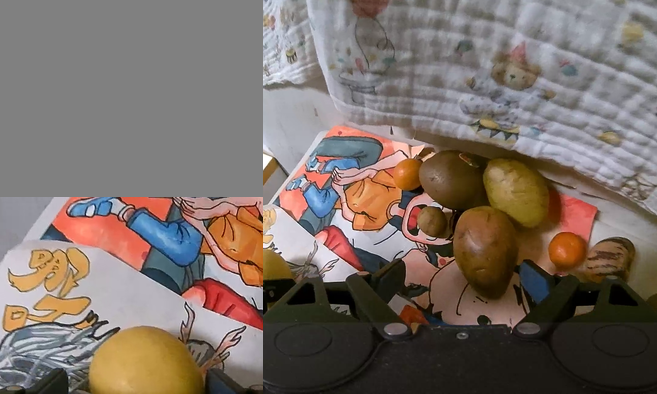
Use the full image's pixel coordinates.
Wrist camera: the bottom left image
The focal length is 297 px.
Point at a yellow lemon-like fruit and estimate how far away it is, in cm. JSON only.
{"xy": [146, 380], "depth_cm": 12.8}
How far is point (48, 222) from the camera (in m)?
0.21
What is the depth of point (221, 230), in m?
0.23
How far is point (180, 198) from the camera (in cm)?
22.9
